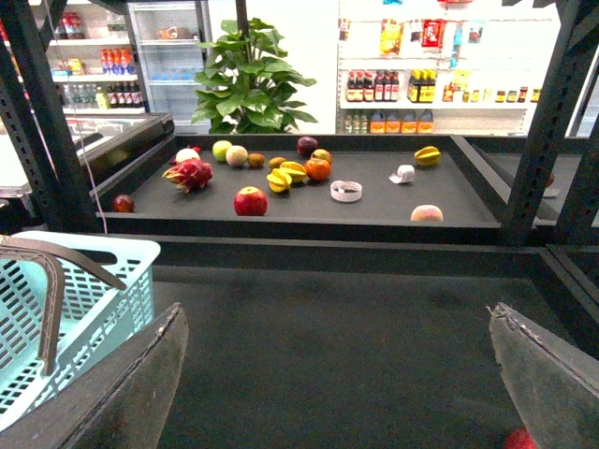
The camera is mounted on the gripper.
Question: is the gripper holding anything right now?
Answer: no, it doesn't seem to be holding or touching anything.

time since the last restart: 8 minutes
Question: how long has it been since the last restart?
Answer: it's been 8 minutes since the last restart.

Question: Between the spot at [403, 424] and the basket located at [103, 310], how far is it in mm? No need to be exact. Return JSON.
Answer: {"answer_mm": 441}

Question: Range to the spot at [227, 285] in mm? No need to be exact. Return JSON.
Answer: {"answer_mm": 805}

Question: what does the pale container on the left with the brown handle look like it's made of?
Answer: its sides look like a woven or mesh material.

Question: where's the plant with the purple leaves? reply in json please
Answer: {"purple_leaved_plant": false, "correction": "the plant's leaves are green", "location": "at the back, left of center, in front of the shelves"}

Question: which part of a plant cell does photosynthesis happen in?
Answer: the chloroplasts

